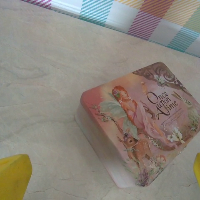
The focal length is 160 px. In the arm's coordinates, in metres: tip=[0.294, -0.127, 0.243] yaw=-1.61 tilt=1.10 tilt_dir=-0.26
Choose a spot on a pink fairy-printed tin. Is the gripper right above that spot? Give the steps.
Pink fairy-printed tin: at (142, 125)
Where the gripper would land: (58, 194)
Error right in the image ≈ 0.115 m
Error up in the image ≈ 0.103 m
Image right, in the arm's axes = (cos(yaw), sin(yaw)) = (cos(-1.61), sin(-1.61)) = (-0.039, -0.999)
Image up, in the arm's axes = (-sin(yaw), cos(yaw)) = (0.999, -0.039)
Move = error right × image right + error up × image up = 0.115 × (-0.039, -0.999) + 0.103 × (0.999, -0.039) = (0.098, -0.119) m
Target = tip + move = (0.294, -0.127) + (0.098, -0.119) = (0.392, -0.246) m
Distance to move = √(0.098² + (-0.119)²) = 0.154 m
Lined up (within 0.02 m)? 0.154 ≥ 0.02, so no
